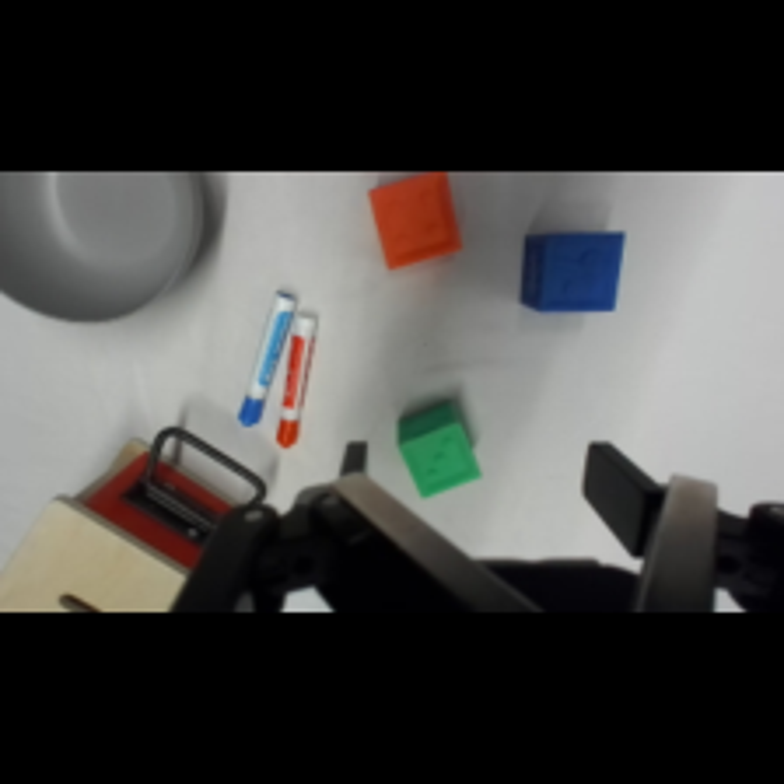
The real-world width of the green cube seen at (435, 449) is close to 5.1 cm.
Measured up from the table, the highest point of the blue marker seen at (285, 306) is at 1.6 cm.
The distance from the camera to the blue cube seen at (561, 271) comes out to 30.0 cm.
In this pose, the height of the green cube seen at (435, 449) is 5.1 cm.
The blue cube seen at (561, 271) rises 5.1 cm from the table.
